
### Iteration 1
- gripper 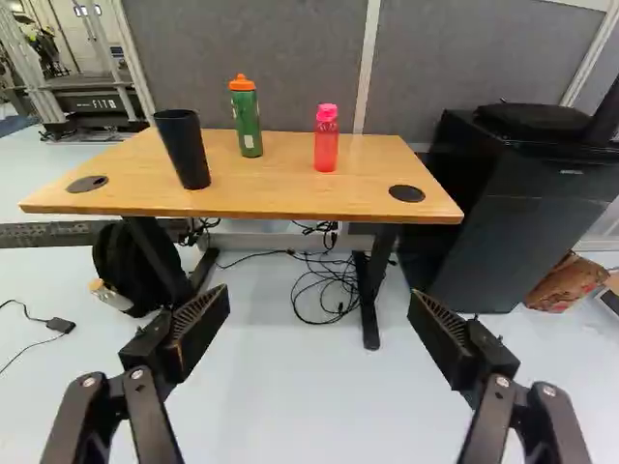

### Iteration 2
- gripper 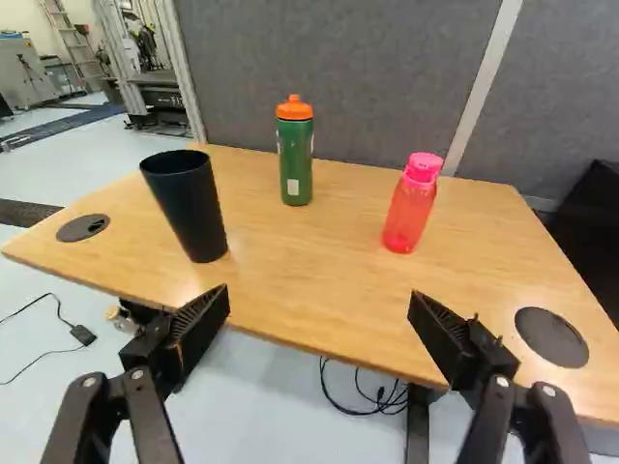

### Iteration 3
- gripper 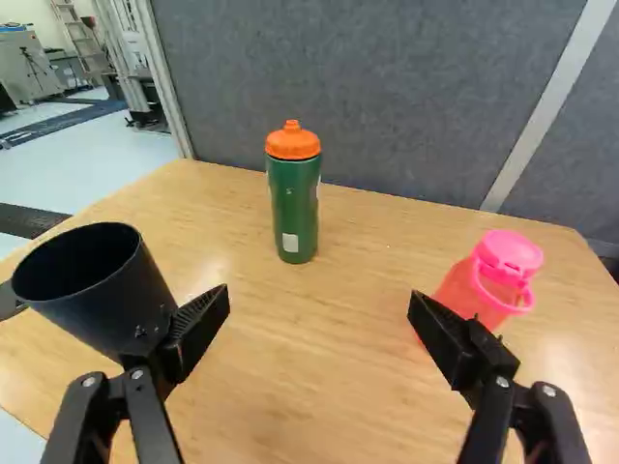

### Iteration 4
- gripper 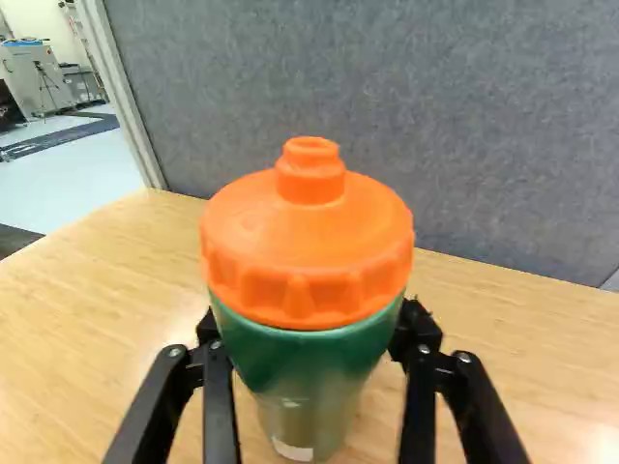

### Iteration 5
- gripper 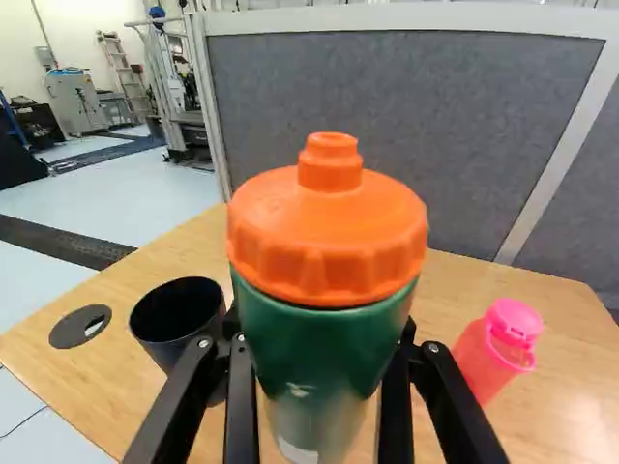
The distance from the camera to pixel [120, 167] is 3220 millimeters.
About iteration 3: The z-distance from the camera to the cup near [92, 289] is 162 millimeters.
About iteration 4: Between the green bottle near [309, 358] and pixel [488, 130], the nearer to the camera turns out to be the green bottle near [309, 358].
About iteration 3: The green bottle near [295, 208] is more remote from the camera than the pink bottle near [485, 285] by 122 millimeters.
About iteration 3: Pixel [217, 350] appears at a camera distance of 297 millimeters.
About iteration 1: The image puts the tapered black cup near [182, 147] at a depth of 520 millimeters.
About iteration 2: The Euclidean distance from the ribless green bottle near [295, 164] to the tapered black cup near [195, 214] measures 225 millimeters.
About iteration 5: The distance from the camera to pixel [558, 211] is 508 millimeters.
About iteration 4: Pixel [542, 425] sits 193 millimeters from the camera.
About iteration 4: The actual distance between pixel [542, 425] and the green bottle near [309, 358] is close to 265 millimeters.
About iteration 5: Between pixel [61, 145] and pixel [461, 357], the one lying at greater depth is pixel [61, 145].
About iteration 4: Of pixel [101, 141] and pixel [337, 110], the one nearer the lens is pixel [337, 110].
